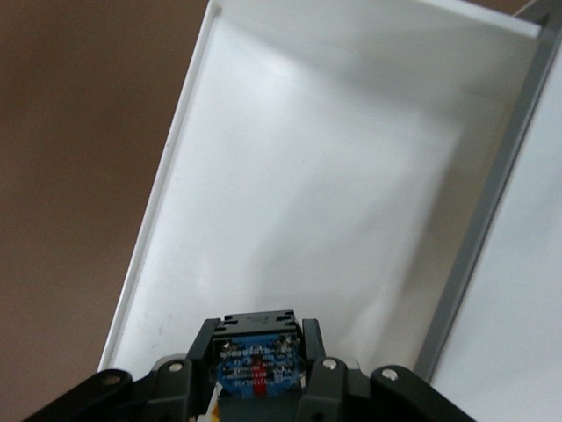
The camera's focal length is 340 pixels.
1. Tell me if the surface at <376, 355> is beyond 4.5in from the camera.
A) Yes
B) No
A
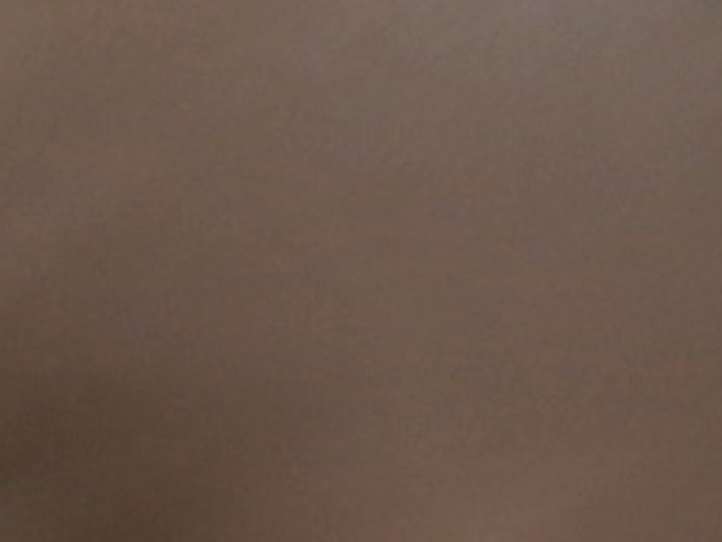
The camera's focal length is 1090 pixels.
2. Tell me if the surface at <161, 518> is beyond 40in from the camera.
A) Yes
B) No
B
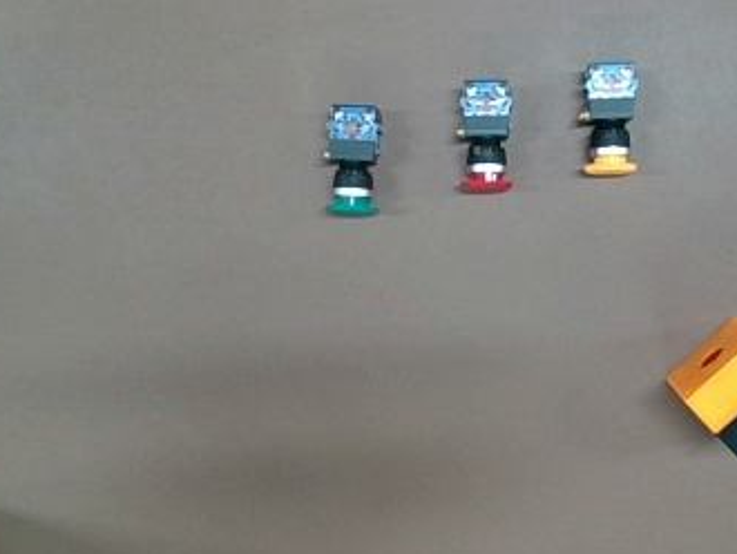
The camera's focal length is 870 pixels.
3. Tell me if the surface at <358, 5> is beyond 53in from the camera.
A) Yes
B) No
B
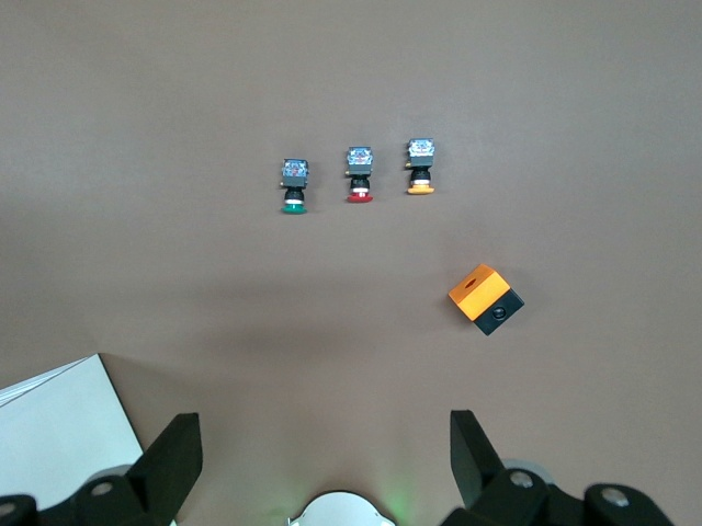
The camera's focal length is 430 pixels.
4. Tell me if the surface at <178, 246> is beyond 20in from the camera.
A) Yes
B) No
A
